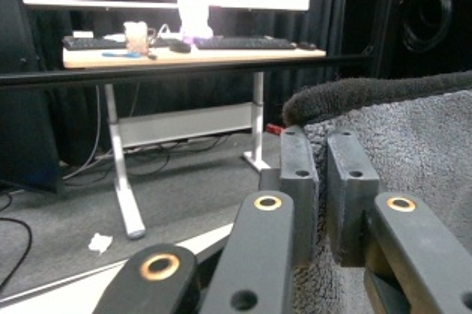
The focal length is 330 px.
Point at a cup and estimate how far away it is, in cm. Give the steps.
Position in the image: (140, 35)
Opposite edges: (127, 38), (152, 38)
Span in the image = 152 - 127 = 25 px
Real span ≈ 8.2 cm
Depth = focal length · real span / span in the image = 330 · 8.2 / 25 = 108.2 cm
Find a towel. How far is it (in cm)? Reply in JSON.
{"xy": [427, 120], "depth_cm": 15.6}
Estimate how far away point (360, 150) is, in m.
0.093
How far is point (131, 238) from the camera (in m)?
1.316
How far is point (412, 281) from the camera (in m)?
0.054
